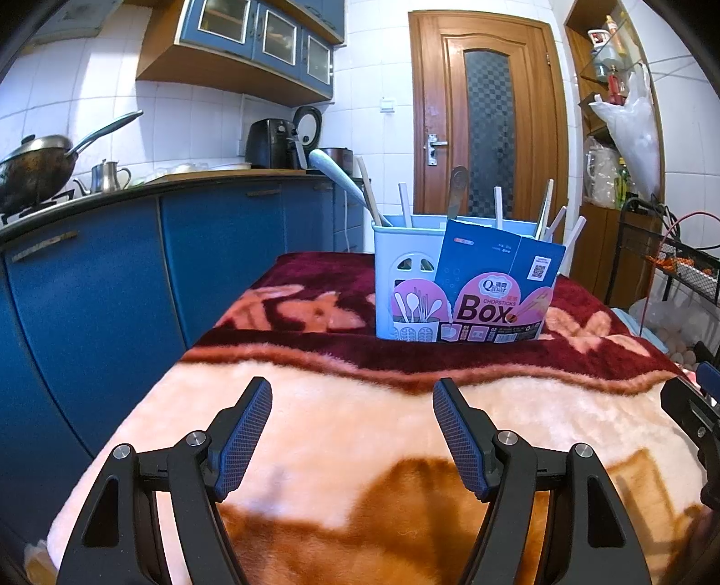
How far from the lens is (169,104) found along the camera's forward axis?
77.0 cm

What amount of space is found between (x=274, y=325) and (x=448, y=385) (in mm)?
250

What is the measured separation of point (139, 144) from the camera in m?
0.71

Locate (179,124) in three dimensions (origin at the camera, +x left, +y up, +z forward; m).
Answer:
(0.764, 0.735, 0.854)

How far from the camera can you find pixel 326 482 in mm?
123

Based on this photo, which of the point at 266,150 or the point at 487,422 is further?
the point at 266,150

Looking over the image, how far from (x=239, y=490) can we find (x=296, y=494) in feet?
0.10

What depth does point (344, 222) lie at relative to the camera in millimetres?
1378

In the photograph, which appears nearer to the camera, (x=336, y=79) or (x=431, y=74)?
(x=431, y=74)

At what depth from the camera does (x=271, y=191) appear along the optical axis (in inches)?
32.38

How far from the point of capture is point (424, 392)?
0.623ft

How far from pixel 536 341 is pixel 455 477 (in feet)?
0.63

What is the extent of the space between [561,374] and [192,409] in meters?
0.30

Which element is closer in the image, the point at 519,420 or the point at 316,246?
the point at 519,420

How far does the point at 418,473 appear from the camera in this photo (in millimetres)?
127

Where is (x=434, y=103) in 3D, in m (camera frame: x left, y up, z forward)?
(-0.401, 1.022, 1.223)

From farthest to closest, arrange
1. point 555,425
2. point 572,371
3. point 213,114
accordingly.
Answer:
point 213,114 > point 572,371 > point 555,425

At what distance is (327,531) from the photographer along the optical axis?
0.313 feet

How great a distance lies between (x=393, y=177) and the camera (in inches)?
58.60

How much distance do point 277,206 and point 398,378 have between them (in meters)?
0.81

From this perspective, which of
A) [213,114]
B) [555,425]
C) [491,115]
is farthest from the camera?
[491,115]

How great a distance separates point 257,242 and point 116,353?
52.6 cm

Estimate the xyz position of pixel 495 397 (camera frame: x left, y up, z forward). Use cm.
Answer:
(-10.0, -7.6, 17.8)
